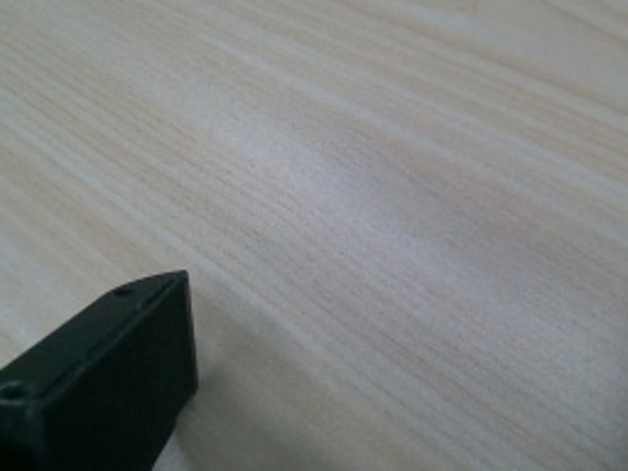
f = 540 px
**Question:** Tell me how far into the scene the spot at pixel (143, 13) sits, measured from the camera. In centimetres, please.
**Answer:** 15.4

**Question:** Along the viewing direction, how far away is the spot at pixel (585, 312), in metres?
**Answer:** 0.097

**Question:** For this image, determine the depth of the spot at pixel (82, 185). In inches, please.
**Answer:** 5.0

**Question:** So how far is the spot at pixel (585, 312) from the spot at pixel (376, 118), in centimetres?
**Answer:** 6.4

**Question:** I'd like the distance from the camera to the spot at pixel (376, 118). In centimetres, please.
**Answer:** 12.7

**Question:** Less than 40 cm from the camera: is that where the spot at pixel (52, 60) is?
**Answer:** Yep

